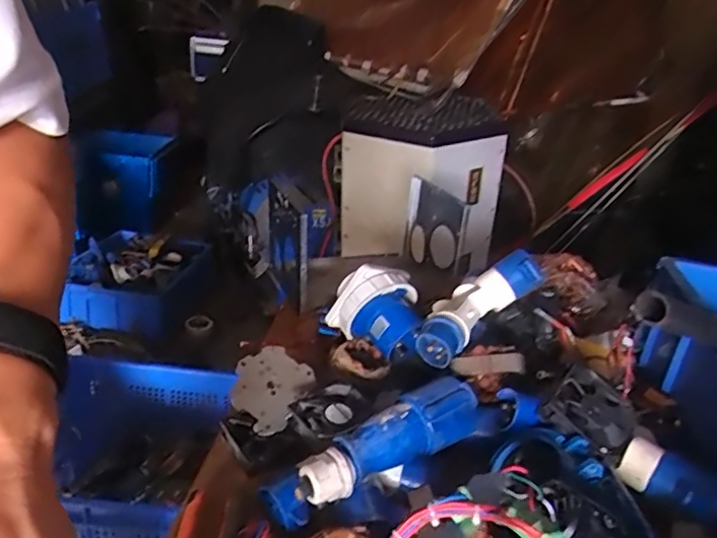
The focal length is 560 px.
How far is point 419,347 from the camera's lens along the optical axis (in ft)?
2.093

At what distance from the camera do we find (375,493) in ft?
1.755

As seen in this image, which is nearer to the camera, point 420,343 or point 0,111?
point 0,111

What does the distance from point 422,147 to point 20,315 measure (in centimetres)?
127.8

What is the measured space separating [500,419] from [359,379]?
19.2 cm

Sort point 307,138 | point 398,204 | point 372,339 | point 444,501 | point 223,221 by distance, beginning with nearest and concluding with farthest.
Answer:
point 444,501, point 372,339, point 398,204, point 307,138, point 223,221

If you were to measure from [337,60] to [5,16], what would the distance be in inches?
69.28

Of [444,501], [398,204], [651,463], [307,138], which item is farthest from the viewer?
[307,138]

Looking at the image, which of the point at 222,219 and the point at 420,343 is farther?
the point at 222,219

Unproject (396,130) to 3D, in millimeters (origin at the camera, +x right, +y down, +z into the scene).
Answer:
(103, -374, 1522)

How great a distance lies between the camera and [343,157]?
1592 mm

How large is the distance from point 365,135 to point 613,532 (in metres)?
1.219

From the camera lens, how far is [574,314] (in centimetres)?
90.9

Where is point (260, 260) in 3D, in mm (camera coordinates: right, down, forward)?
(-379, -33, 2181)

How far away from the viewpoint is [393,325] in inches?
28.02

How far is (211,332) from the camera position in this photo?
218.9 cm

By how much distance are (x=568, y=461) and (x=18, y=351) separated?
434mm

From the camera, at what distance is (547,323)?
0.653 m

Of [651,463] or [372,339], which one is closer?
[651,463]

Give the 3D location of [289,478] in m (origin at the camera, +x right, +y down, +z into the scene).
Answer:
(-0.065, 0.199, 0.534)

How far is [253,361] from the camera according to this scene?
25.87 inches

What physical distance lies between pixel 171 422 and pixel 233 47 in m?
1.651

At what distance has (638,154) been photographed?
1.913 m
